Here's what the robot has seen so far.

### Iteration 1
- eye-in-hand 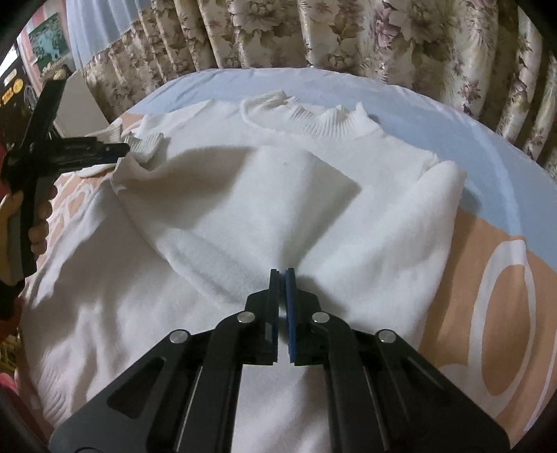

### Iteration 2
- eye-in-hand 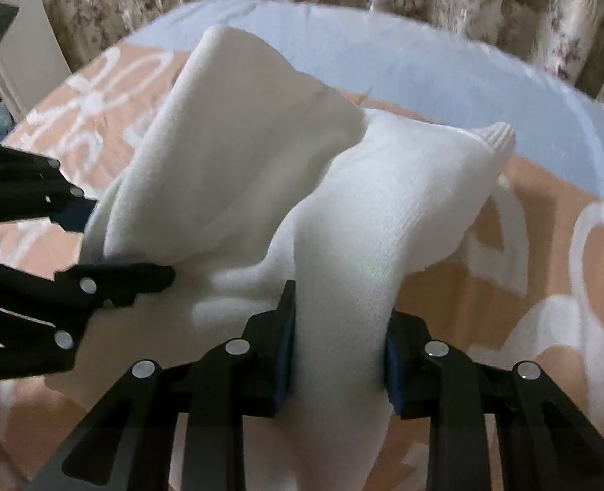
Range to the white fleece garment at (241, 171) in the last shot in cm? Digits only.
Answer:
14.5
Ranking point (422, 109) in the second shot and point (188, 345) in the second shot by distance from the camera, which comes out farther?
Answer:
point (422, 109) in the second shot
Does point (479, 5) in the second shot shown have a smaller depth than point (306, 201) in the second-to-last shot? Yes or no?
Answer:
No
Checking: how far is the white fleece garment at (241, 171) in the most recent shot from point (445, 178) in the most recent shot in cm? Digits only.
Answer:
9.5
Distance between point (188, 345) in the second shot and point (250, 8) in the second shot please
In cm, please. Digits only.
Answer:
55.8
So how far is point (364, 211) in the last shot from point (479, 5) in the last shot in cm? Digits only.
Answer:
56.4
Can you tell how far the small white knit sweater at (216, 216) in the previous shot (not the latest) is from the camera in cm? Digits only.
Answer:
16.1
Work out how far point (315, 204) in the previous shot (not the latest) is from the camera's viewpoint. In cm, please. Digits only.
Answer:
14.8
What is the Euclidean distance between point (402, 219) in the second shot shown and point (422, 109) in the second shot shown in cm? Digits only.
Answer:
21.6
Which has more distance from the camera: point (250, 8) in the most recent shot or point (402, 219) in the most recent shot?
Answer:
point (250, 8) in the most recent shot
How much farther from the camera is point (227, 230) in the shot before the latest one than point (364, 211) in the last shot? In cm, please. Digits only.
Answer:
3.3
